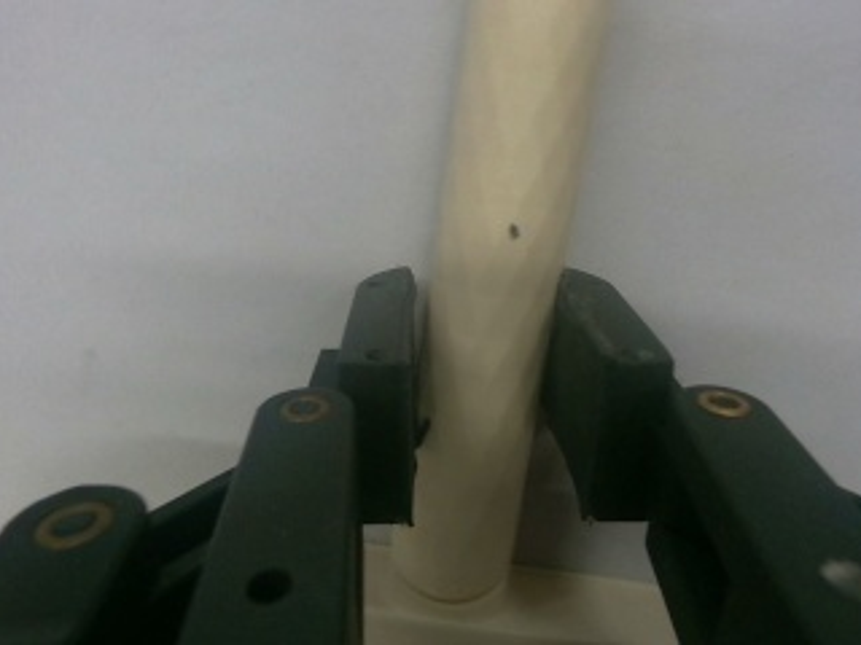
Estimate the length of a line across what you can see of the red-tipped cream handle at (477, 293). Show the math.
True size ~ 1.9 cm
Edges: (428, 285), (550, 306)
Size in pixels = sqrt((550 - 428)**2 + (306 - 285)**2) = 124 px
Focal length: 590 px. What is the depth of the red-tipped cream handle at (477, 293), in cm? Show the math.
Distance from the camera = focal length * true size / size in pixels = 590 * 1.9 / 124 = 9.0 cm
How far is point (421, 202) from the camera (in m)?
0.109
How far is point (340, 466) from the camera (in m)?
0.062
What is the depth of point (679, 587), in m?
0.070
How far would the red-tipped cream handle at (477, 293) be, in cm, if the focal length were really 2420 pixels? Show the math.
Distance from the camera = focal length * true size / size in pixels = 2420 * 1.9 / 124 = 37.1 cm
